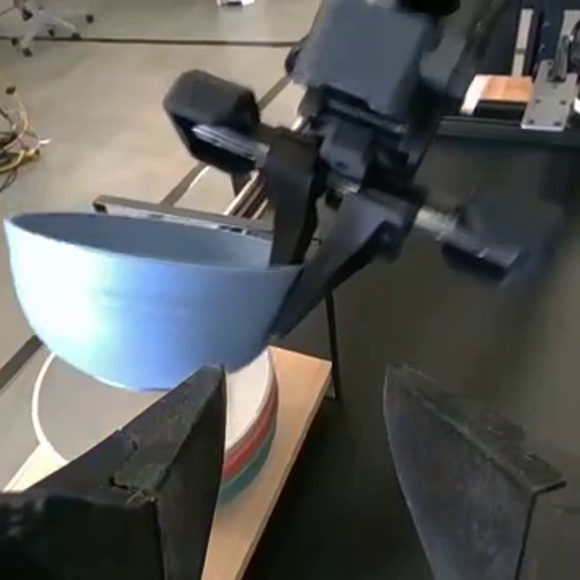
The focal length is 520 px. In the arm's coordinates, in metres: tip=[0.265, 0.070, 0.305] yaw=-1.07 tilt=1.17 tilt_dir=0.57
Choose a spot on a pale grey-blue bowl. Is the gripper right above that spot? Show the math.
Pale grey-blue bowl: pixel (149, 292)
Spot straight below the gripper: below the picture
Gap right in the picture ~ -0.062 m
Gap up in the picture ~ 0.083 m
Picture right, in the arm's axes = (cos(yaw), sin(yaw)) = (cos(-1.07), sin(-1.07)) = (0.480, -0.877)
Picture up, in the arm's axes = (-sin(yaw), cos(yaw)) = (0.877, 0.480)
Move = gap right * picture right + gap up * picture up = -0.062 * (0.480, -0.877) + 0.083 * (0.877, 0.480) = (0.043, 0.094) m
New position = tip + move = (0.265, 0.070) + (0.043, 0.094) = (0.308, 0.164) m
Distance to move = sqrt(0.043**2 + 0.094**2) = 0.103 m
Lined up (within 0.02 m)? 0.103 >= 0.02, so no
